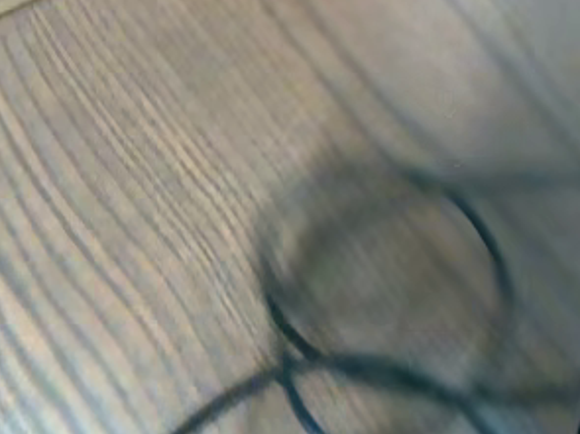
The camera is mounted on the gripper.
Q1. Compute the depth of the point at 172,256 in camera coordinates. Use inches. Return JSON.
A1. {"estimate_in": 10.1}

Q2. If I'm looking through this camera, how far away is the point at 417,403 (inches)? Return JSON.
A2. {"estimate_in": 9.7}

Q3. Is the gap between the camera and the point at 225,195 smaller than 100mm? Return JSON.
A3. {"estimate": false}

